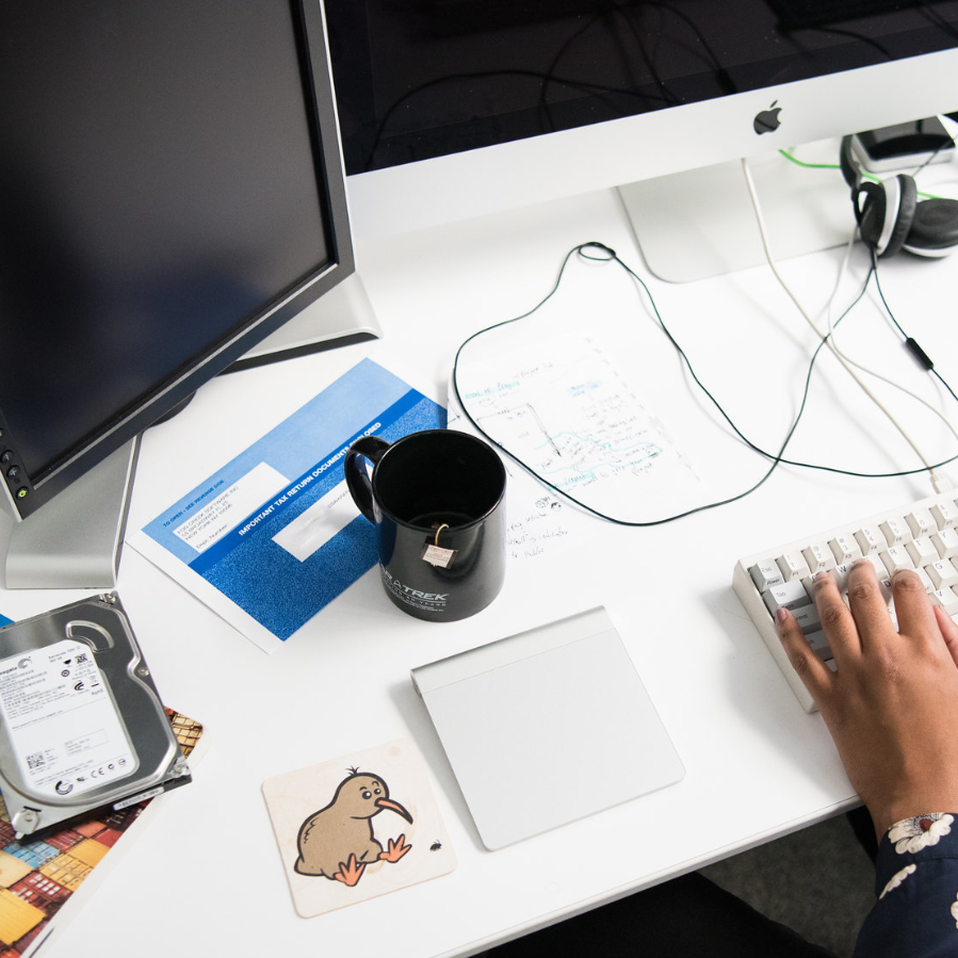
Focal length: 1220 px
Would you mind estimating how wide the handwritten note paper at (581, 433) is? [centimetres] 18.8 centimeters.
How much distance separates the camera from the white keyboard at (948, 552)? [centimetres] 81.0 centimeters.
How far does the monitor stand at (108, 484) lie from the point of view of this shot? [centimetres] 81.6 centimeters.
